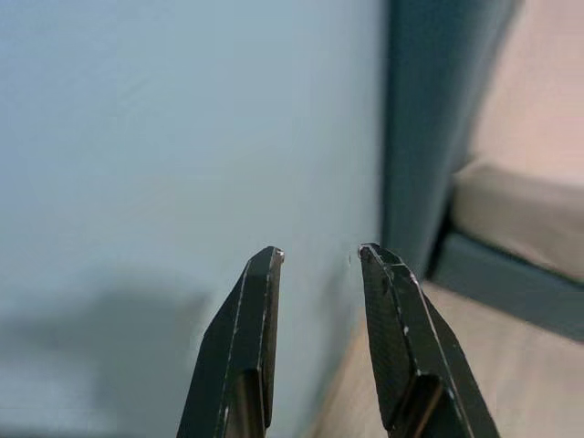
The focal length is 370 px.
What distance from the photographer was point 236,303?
82mm

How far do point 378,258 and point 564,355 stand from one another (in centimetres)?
91.6

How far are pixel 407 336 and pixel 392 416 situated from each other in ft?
0.056

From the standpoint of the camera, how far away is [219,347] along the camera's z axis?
0.072m

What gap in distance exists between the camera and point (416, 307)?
0.256ft

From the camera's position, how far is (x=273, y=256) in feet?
0.322

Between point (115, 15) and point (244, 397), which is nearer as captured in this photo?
point (244, 397)

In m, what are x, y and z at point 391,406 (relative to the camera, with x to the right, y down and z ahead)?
(0.020, 0.038, 0.075)

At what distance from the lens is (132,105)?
0.515 ft

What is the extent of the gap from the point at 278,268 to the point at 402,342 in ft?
0.128

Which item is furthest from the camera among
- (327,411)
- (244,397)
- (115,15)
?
(327,411)

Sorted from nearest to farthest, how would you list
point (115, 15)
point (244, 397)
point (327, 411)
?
point (244, 397)
point (115, 15)
point (327, 411)

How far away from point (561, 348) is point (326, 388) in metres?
0.504

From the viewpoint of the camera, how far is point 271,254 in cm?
9.9

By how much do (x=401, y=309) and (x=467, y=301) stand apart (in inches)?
34.13

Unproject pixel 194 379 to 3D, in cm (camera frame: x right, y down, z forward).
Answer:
(-1.9, 3.0, 7.0)

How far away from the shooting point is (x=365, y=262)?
4.26 inches

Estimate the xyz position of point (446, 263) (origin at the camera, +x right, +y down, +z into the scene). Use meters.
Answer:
(0.319, 0.091, 0.779)

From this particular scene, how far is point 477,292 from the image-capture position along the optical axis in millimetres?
809

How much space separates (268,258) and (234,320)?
0.077 feet

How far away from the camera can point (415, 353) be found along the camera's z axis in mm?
69

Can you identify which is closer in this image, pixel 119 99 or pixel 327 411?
pixel 119 99
